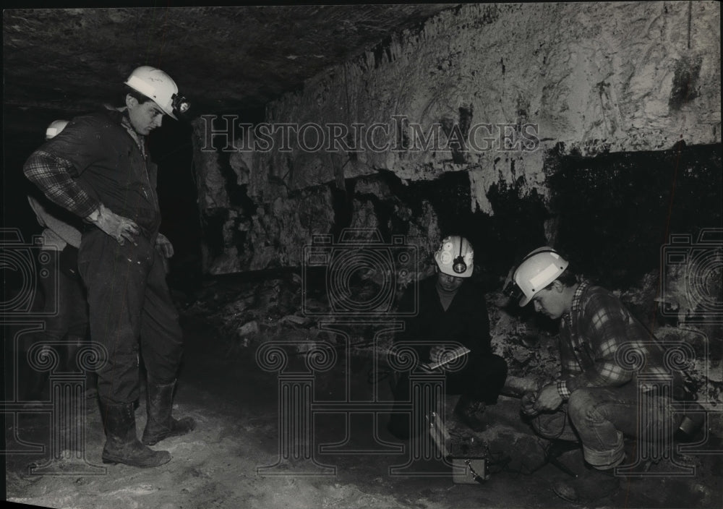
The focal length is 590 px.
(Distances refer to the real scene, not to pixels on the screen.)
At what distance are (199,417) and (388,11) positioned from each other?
294 centimetres

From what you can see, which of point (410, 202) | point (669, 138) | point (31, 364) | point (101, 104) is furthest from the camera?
point (101, 104)

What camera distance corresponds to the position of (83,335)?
4.07 meters

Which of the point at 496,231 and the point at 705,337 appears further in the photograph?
the point at 496,231

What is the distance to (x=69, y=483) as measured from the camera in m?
2.87

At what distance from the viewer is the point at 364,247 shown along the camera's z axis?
5309mm

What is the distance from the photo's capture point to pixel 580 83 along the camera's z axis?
340cm

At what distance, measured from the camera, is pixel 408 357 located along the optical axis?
345 cm

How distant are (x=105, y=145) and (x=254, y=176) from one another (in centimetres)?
375

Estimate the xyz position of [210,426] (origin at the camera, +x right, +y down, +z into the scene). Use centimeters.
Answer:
(-90, 103, 349)

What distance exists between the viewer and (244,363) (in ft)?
15.7

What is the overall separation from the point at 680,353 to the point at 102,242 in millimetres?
3163

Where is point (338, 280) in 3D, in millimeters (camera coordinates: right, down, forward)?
(-219, 246, 5453)

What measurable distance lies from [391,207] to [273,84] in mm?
1805

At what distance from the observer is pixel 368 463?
3.13 metres

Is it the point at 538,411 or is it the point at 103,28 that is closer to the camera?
the point at 538,411

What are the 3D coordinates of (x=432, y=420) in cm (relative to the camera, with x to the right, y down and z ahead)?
(39, 91, 322)

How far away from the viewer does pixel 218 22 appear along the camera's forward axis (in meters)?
4.03

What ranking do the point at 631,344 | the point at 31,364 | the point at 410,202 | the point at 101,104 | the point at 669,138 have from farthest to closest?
the point at 101,104, the point at 410,202, the point at 31,364, the point at 669,138, the point at 631,344

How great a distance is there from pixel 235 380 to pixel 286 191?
93.5 inches

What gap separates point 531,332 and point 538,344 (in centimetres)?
9

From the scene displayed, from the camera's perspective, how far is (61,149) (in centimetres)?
278
